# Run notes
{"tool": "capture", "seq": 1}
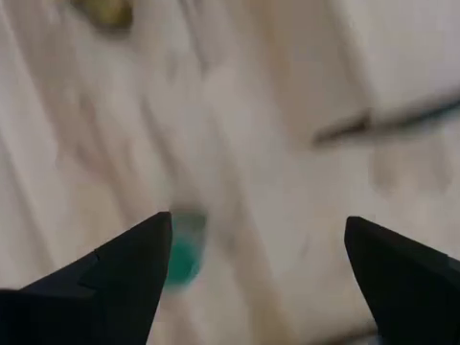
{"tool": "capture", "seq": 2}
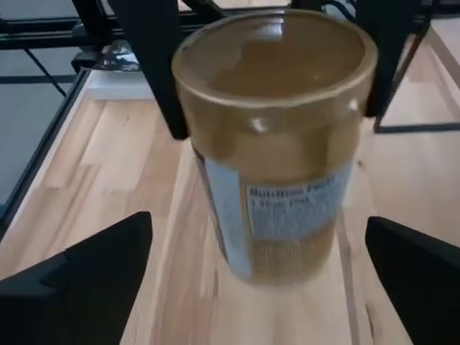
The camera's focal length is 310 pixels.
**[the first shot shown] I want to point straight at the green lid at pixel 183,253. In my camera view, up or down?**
down

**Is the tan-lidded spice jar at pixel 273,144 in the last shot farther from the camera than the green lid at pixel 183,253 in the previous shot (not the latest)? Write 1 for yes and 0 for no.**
0

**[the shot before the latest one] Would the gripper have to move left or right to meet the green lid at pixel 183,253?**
left

